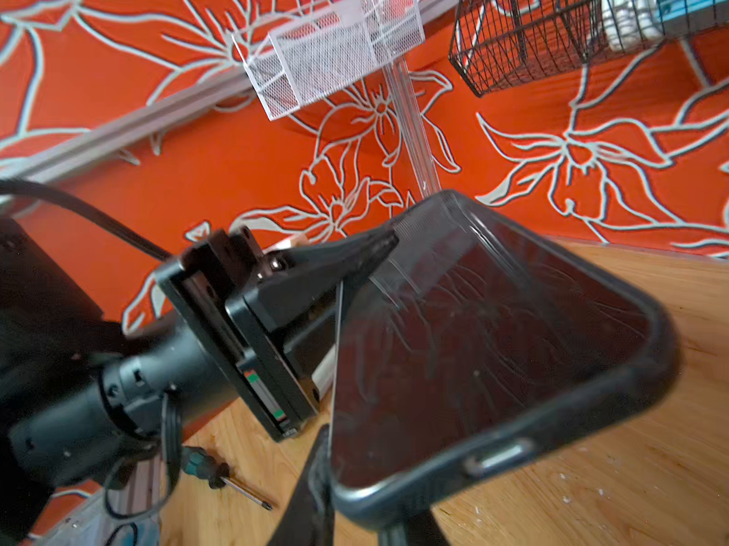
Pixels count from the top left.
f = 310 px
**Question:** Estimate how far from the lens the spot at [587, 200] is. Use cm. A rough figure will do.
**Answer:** 50cm.

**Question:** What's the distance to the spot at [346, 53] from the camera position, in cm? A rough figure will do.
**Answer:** 44cm.

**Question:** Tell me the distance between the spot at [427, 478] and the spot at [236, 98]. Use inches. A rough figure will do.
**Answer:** 23in.

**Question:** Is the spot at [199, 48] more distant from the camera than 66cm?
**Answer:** No.

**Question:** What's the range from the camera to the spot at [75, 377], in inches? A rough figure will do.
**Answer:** 6in.

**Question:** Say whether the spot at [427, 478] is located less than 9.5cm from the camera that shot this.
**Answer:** Yes.

